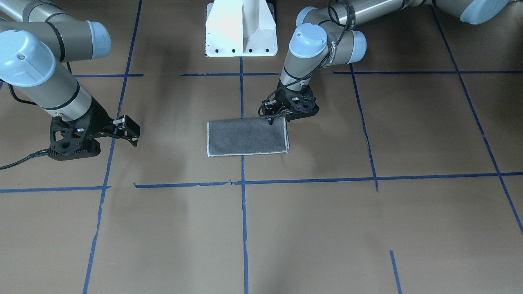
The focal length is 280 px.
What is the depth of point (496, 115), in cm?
97.2
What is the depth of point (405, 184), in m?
0.852
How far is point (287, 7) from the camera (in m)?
1.136
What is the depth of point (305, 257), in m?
0.755
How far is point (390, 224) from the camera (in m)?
0.806
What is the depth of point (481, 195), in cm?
85.0
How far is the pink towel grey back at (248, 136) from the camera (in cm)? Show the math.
Endpoints: (247, 119), (248, 154)
Real span ~ 11.6 cm
Span in pixels = sqrt((248 - 247)**2 + (154 - 119)**2) = 35 px
Distance = focal length * real span / span in pixels = 280 * 11.6 / 35 = 92.8 cm
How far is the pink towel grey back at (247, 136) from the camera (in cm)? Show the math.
Endpoints: (207, 138), (287, 135)
Real span ~ 25.0 cm
Span in pixels = sqrt((287 - 207)**2 + (138 - 135)**2) = 80 px
Distance = focal length * real span / span in pixels = 280 * 25.0 / 80 = 87.5 cm
